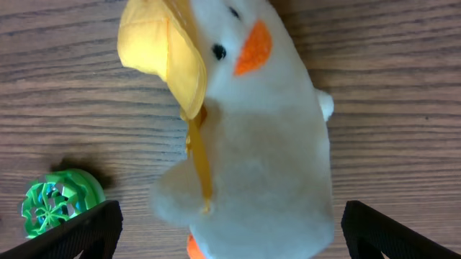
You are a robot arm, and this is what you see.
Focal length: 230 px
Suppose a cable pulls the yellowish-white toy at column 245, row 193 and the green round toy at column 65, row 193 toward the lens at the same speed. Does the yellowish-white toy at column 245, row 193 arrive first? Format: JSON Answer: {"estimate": "yes"}
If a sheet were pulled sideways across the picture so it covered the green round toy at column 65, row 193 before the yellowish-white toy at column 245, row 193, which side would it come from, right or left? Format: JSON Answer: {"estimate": "left"}
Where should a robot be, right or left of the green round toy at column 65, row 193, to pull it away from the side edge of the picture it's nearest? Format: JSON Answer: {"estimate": "right"}
